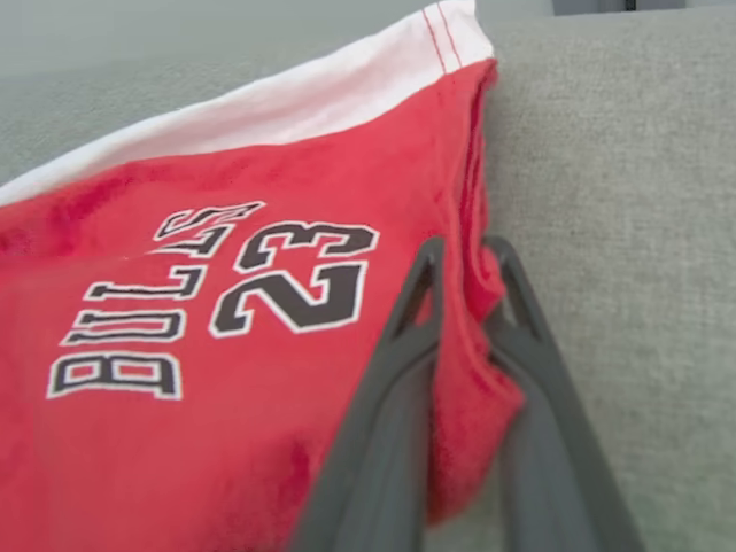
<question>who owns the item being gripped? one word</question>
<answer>Unknown</answer>
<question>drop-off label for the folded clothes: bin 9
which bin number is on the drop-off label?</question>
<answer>bin 9</answer>
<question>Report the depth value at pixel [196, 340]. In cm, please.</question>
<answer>Approx. 13.4 centimeters</answer>
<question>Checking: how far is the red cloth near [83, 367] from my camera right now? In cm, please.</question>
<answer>Approx. 14.0 centimeters</answer>
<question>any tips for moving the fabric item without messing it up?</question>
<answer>Keep a firm pinch on the edge and lift slowly so the cloth doesn't slip or bunch up.</answer>
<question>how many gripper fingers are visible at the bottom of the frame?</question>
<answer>There are two gripper fingers visible.</answer>
